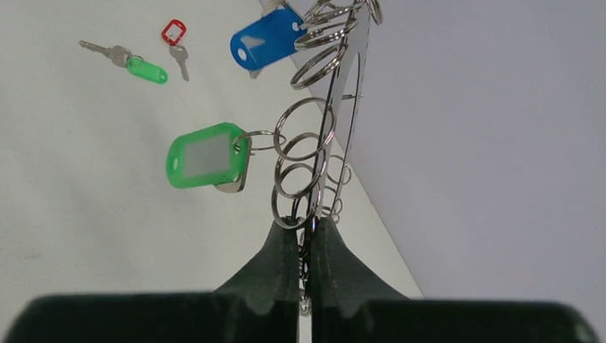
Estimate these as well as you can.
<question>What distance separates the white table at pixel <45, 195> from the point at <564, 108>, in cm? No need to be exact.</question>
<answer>57 centimetres.</answer>
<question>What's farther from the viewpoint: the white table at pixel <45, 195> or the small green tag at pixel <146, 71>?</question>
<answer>The small green tag.</answer>
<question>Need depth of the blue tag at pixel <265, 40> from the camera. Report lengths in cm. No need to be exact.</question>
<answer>18 centimetres.</answer>
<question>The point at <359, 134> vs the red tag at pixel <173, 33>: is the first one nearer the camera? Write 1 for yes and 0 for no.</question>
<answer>0</answer>
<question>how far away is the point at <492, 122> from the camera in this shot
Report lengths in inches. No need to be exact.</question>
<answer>20 inches.</answer>
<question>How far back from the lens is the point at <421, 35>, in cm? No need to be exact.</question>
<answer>52 centimetres.</answer>
